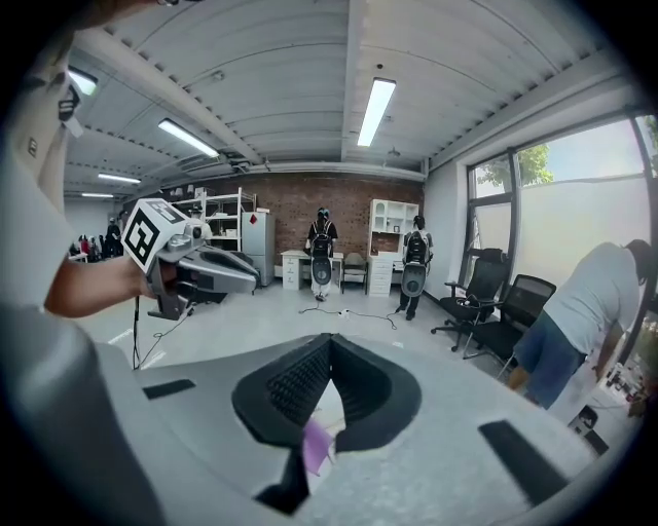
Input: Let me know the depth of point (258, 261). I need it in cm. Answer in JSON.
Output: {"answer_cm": 306.5}
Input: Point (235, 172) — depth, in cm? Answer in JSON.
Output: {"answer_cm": 318.8}
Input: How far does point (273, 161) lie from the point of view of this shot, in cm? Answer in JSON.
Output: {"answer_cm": 346.8}
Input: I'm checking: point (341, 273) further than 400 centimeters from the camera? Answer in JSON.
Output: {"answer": false}
